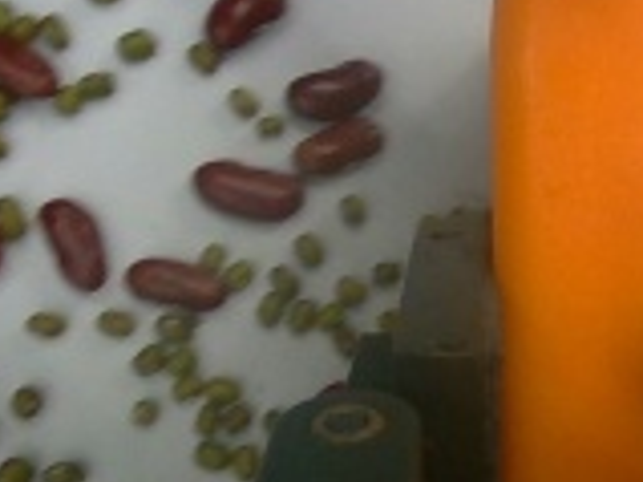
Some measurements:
* **the spot at <216, 50> camera distance:** 15.6 cm.
* **distant one of the spot at <632, 269>, the spot at <458, 10>:** The spot at <458, 10>.
* **Euclidean distance the spot at <418, 10> to the spot at <62, 143>:** 6.4 cm.
* **the spot at <62, 143> depth from viewpoint:** 15.2 cm.
* **the spot at <208, 159> camera depth:** 15.2 cm.
* **distance from camera to the spot at <418, 10>:** 16.1 cm.
* **camera depth of the spot at <26, 370>:** 14.4 cm.
* **spatial distance the spot at <458, 10> to the spot at <216, 50>:** 4.3 cm.
